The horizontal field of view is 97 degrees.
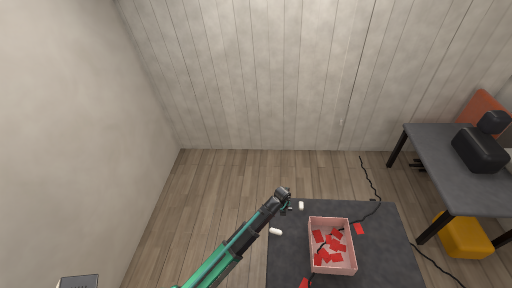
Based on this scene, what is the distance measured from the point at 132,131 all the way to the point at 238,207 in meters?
1.329

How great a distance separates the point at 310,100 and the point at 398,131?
113.8cm

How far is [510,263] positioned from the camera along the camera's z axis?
1925 millimetres

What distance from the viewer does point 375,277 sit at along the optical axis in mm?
1312

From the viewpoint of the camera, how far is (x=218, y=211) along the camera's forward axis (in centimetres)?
248.1

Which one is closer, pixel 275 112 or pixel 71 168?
pixel 71 168

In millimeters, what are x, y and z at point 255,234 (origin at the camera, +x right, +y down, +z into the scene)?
(-2, 412, 1033)

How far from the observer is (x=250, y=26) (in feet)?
6.461

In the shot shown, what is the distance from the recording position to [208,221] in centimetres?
240.9

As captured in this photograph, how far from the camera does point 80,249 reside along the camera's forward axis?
1.638m

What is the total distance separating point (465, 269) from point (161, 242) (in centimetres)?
275.4

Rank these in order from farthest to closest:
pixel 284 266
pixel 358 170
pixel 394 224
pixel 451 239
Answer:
pixel 358 170 > pixel 451 239 > pixel 394 224 > pixel 284 266

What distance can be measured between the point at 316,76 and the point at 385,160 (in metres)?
1.427

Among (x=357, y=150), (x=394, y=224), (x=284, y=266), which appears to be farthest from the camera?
(x=357, y=150)

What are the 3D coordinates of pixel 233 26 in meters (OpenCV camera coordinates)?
(-0.197, -1.027, 1.982)

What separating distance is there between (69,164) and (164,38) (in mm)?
1326

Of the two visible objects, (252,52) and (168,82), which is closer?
(252,52)

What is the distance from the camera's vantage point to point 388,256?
138.4 cm

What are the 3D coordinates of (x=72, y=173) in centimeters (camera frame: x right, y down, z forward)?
(-127.0, 20.4, 156.9)

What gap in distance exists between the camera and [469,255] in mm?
1895

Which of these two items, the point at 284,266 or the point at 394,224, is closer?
the point at 284,266

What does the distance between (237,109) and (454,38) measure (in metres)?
2.067

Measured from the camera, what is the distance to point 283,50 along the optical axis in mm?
2092
